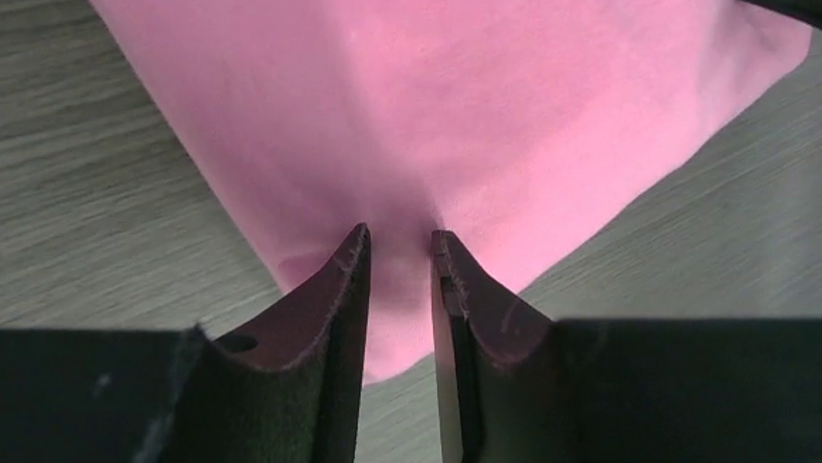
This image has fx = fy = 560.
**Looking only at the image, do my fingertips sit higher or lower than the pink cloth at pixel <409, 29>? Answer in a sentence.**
In the image, the fingertips appear lower than the pink cloth at pixel <409, 29>.

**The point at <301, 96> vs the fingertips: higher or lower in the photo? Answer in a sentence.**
The point at <301, 96> is higher in the photo.

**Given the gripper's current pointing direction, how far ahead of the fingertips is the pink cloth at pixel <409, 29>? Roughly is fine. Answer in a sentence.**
Along the gripper's pointing direction, the pink cloth at pixel <409, 29> lies ahead of the fingertips by 5 centimeters.

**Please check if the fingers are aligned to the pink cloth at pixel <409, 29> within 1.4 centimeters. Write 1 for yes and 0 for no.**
0

